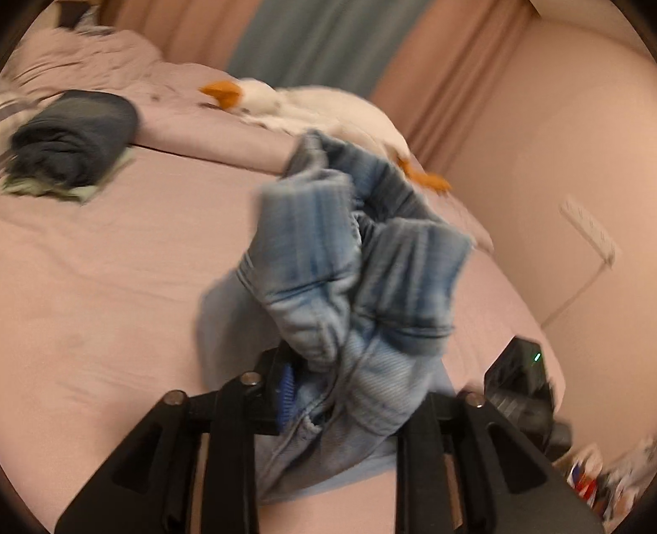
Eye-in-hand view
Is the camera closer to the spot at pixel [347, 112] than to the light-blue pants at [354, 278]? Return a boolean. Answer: False
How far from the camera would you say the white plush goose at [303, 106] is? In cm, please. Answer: 67 cm.
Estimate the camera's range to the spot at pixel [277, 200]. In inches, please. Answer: 3 in.
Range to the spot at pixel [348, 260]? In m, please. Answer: 0.08 m.
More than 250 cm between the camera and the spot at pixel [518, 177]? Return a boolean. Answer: False
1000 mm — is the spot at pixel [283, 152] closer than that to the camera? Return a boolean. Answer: True
